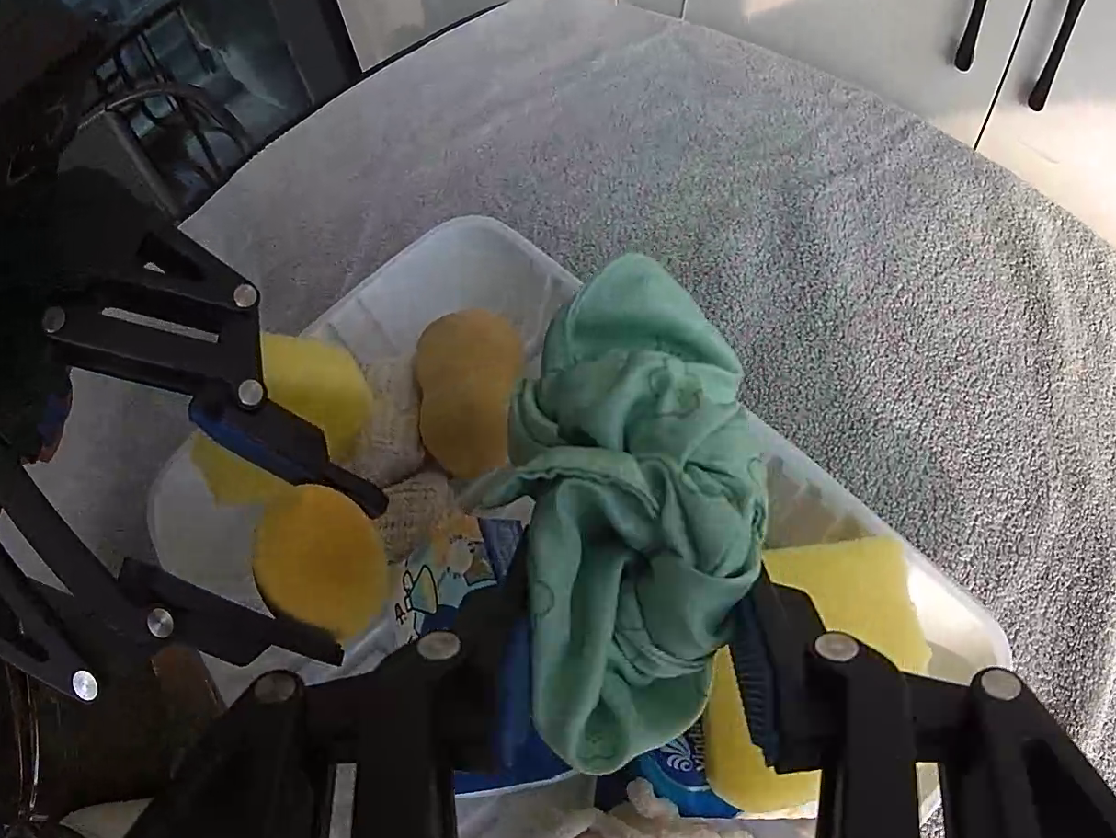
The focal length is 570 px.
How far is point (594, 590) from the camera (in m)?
0.09
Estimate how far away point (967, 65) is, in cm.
30.2
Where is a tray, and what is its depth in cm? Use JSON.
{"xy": [467, 248], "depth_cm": 22.3}
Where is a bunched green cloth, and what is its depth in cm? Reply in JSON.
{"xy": [642, 487], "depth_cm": 9.1}
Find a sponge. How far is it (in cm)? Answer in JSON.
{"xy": [320, 561], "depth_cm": 11.8}
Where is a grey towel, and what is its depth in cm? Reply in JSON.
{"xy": [908, 313], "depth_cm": 22.9}
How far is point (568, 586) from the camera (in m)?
0.09
